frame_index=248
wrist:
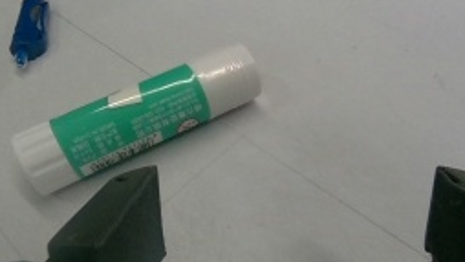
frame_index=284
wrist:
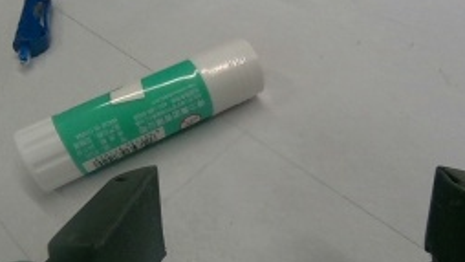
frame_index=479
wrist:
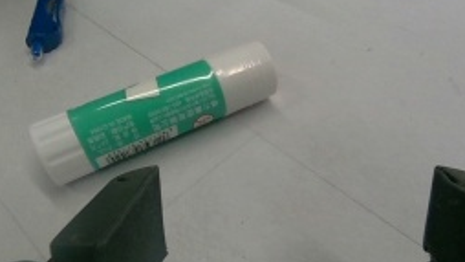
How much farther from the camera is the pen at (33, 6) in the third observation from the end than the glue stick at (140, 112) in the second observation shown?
2.9 inches
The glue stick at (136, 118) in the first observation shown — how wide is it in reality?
0.9 inches
